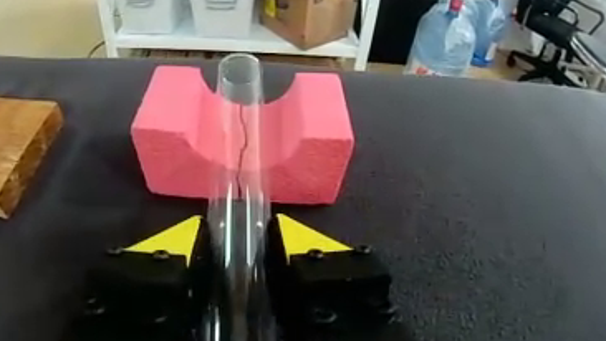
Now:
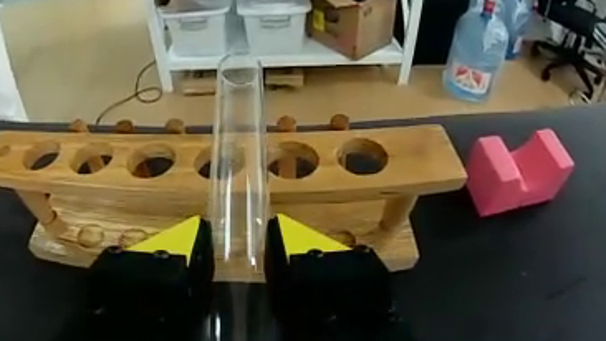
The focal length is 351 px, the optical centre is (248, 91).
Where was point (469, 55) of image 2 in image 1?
[429, 55]
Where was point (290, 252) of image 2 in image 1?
on the gripper
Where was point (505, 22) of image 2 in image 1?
[475, 24]
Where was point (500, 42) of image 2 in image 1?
[465, 43]
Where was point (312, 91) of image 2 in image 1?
hidden
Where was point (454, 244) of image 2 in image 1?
[81, 214]
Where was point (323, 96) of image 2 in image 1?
hidden
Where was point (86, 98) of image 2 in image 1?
hidden
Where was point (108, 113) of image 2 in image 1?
hidden
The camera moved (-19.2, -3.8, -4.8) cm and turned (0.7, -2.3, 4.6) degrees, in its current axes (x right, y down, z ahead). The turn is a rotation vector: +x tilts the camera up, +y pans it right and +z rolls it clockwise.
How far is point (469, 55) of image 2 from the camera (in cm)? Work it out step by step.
Match in image 1: (429, 55)
Lens distortion: too large to triangulate
Estimated depth ≈ 132.7 cm
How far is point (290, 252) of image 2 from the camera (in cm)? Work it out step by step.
Match in image 1: it moves with the camera, so can't triangulate
Estimated depth ≈ 8.6 cm
